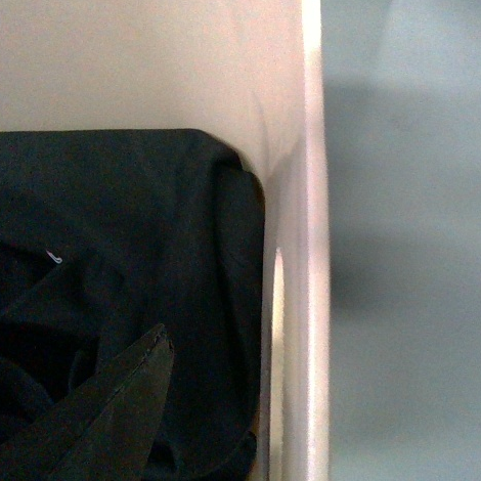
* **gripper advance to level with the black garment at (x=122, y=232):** 9.4 centimetres.
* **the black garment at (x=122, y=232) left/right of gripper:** Left.
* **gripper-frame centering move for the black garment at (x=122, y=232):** Left: 9.2 centimetres / down: 2.5 centimetres.
